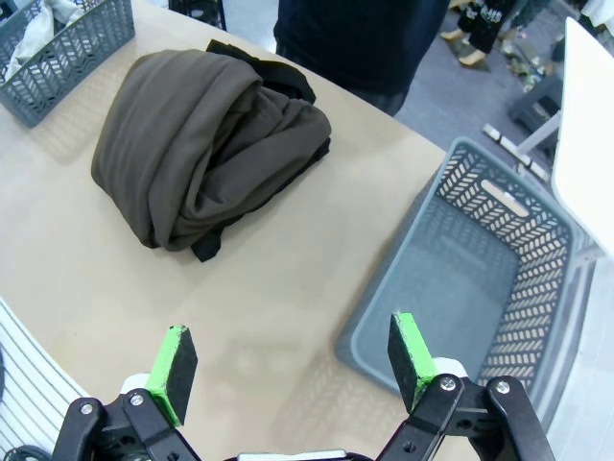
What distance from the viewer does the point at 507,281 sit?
0.476 meters

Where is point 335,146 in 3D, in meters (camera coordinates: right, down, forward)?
(0.042, -0.140, 0.513)

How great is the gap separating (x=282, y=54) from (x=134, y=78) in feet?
1.602

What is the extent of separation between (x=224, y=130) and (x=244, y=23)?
1909 mm

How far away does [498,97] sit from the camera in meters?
1.899

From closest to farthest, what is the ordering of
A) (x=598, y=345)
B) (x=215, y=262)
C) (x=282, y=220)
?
(x=215, y=262), (x=282, y=220), (x=598, y=345)

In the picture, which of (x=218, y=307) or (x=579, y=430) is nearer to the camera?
(x=218, y=307)

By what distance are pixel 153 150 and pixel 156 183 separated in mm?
34

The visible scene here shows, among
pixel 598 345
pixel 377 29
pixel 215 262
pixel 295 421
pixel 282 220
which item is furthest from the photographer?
pixel 598 345

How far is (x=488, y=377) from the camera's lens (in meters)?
0.396

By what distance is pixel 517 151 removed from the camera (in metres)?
1.718

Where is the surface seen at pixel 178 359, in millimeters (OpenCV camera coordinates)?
(-45, 42, 112)

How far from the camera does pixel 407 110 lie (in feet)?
5.627

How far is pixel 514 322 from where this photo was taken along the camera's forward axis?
41.7 cm

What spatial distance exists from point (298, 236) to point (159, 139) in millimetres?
217

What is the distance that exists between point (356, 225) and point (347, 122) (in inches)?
6.93

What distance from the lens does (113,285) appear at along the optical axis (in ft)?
1.310

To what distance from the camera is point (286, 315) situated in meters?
0.421

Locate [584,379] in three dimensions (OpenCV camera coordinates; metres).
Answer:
(1.333, 0.673, 1.195)

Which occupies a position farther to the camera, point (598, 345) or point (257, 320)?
point (598, 345)

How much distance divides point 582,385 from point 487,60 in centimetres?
215.0

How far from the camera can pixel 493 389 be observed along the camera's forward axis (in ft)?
0.283

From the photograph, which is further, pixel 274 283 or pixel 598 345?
pixel 598 345
